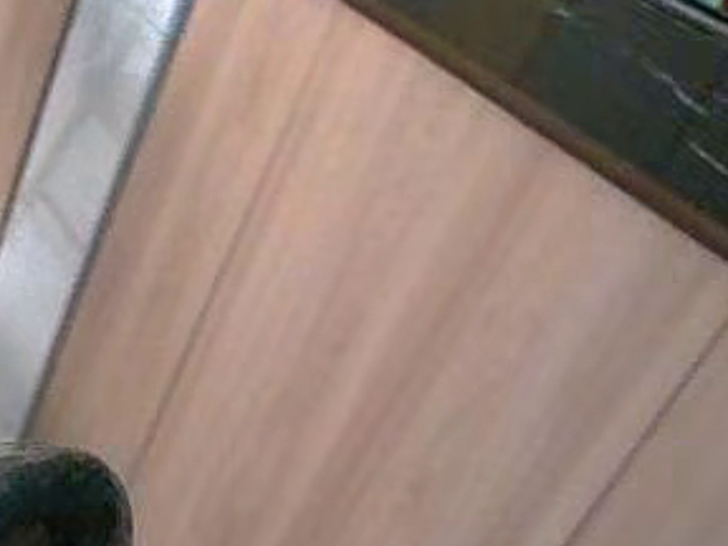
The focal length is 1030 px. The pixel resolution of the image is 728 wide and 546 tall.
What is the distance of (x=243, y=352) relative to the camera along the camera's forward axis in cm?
94.6

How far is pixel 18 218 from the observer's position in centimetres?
124.1

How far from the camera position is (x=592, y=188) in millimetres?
701

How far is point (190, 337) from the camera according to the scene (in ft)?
3.291

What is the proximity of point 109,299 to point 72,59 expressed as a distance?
0.279 metres

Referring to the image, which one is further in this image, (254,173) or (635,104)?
(254,173)

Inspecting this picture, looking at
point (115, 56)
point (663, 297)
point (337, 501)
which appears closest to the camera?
point (663, 297)

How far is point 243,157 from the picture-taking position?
967 mm

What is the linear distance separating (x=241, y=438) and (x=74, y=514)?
0.864 m

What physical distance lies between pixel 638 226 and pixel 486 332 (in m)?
0.140

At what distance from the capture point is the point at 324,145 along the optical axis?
0.895 m

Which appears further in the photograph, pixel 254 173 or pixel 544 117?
pixel 254 173

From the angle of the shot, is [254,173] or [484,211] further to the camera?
[254,173]

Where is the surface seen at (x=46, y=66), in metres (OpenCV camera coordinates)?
(-0.368, -0.235, 1.217)

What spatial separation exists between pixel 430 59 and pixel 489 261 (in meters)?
0.169

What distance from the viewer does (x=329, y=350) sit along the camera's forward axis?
0.868 meters

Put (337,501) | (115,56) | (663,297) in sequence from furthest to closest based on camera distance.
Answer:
(115,56) → (337,501) → (663,297)

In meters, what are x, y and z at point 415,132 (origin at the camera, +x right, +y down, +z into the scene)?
(0.040, -0.108, 0.825)

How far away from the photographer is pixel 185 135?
1.032m

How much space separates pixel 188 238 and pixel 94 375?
21.7 centimetres

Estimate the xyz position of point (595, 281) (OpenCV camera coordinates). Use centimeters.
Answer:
(15.4, 0.7, 69.2)

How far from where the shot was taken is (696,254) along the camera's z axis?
63.9cm

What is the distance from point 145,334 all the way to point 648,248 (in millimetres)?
572
